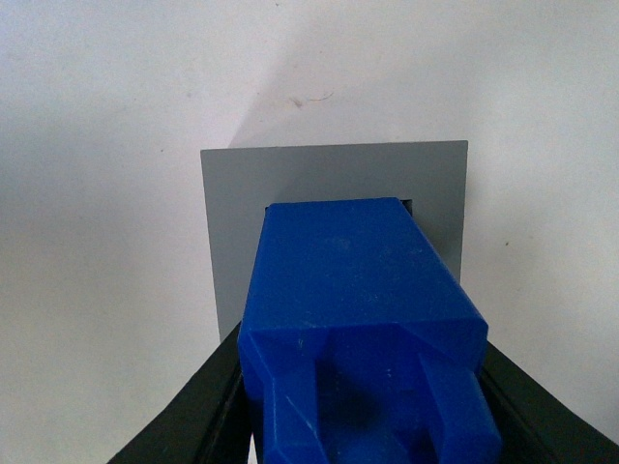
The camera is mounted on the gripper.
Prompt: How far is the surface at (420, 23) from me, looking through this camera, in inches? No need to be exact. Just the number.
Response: 8

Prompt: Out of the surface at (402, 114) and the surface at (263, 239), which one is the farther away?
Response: surface at (402, 114)

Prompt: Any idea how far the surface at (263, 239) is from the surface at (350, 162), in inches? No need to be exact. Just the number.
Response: 2

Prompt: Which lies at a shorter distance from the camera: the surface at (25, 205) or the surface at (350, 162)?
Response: surface at (350, 162)

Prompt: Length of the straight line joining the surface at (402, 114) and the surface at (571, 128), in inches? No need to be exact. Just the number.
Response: 4

